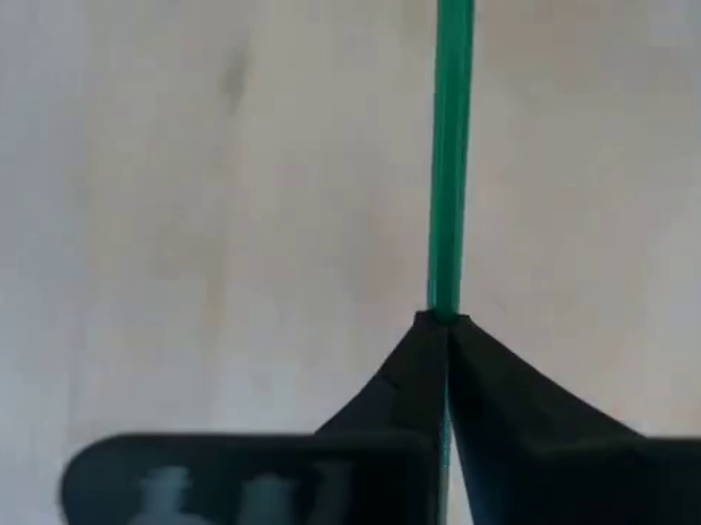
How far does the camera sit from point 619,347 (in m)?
0.18

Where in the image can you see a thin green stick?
(450, 161)

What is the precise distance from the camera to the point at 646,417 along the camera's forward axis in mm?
186

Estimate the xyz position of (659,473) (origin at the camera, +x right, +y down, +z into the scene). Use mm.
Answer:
(23, 15, 33)

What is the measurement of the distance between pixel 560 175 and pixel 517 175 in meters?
0.02

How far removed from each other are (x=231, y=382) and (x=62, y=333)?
2.14 inches

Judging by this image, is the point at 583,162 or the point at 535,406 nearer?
the point at 535,406

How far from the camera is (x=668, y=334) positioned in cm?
18.2

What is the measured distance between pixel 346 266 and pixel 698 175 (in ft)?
0.46

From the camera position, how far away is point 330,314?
0.16 metres

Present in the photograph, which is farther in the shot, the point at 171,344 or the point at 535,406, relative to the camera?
the point at 171,344

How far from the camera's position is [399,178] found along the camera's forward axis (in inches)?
6.32

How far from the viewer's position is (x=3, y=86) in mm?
144

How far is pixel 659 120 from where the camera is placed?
16.8 cm

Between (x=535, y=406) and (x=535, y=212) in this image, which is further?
(x=535, y=212)

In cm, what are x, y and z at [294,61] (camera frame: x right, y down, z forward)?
(-1.7, -6.3, 15.1)

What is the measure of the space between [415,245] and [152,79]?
0.10 meters

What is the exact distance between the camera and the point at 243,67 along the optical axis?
0.15 meters
